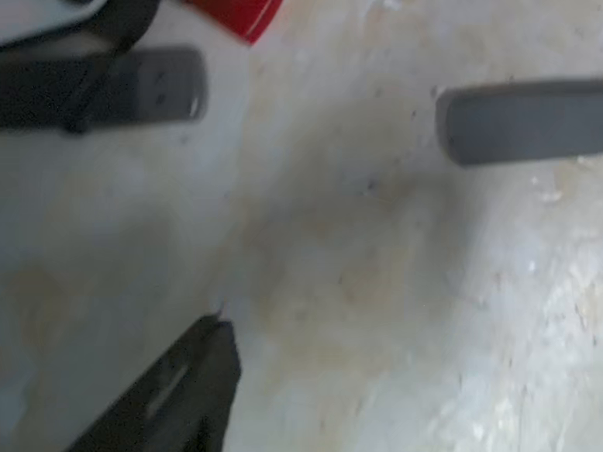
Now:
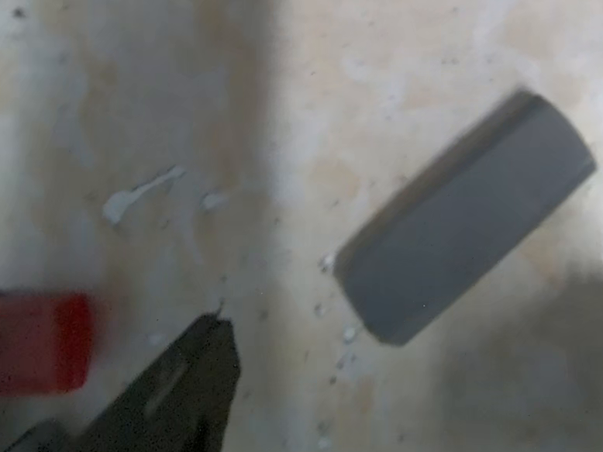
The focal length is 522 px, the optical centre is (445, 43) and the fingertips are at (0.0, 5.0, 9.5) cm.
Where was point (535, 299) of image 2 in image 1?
[545, 201]
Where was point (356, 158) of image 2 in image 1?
[492, 45]
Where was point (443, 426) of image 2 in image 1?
[447, 235]
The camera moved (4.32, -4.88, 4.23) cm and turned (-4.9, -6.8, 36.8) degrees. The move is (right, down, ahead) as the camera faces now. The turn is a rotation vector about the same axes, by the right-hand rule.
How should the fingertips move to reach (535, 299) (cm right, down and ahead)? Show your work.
In image 1: (545, 201)
Lens distortion: small
Corrected for the turn = (545, 201) rotated by (4.9, 6.8, -36.8) degrees = (669, 49)
Parallax in y = 49 − 299 = -250 px
Pixels from centre = 49 − 43 = 6 px
Depth = (focal length × move down − pixels from centre × move ahead) / parallax = (522 × (-4.88) − 6 × 4.23) / (-250) = (-2547.36 − 25.38) / (-250) = -2572.74 / (-250) = 10.3 cm
Right of the camera ≈ 1.8 cm
Down from the camera ≈ 4.7 cm
Offset = (right, down, depth) − fingertips = (1.8, 4.7, 10.3) − (0.0, 5.0, 9.5) = (1.8, -0.3, 0.8) cm
Is that point where the fingertips would close? maybe
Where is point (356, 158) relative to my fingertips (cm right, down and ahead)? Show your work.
In image 1: (492, 45)
Lens distortion: small
Corrected for the turn = (492, 45) rotated by (4.9, 6.8, -36.8) degrees = (529, -46)
Parallax in y = -46 − 158 = -204 px
Pixels from centre = -46 − 43 = -89 px
Depth = (focal length × move down − pixels from centre × move ahead) / parallax = (522 × (-4.88) − (-89) × 4.23) / (-204) = (-2547.36 − (-376.47)) / (-204) = -2170.89 / (-204) = 10.6 cm
Right of the camera = (x − centre x) × depth / focal length = (356 − 445) × 10.6 / 522 = -1.8 cm
Down from the camera = (y − centre y) × depth / focal length = (158 − 43) × 10.6 / 522 = 2.3 cm
Offset = (right, down, depth) − fingertips = (-1.8, 2.3, 10.6) − (0.0, 5.0, 9.5) = (-1.8, -2.7, 1.1) cm
Is that point where the fingertips would close? no
